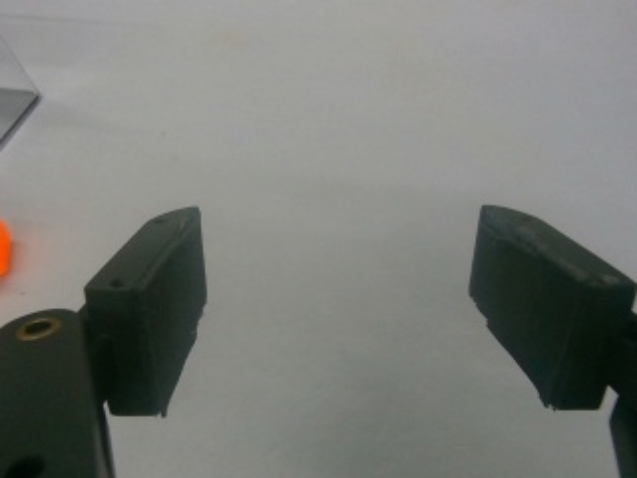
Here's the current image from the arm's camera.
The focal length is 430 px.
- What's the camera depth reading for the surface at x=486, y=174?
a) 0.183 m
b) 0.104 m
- a) 0.183 m
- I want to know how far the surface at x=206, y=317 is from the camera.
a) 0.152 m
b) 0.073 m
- a) 0.152 m
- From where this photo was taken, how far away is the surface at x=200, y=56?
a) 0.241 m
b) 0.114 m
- a) 0.241 m
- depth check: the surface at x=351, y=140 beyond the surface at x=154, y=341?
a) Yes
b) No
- a) Yes
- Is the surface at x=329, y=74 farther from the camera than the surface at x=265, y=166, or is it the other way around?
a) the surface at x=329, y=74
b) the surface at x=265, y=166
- a) the surface at x=329, y=74
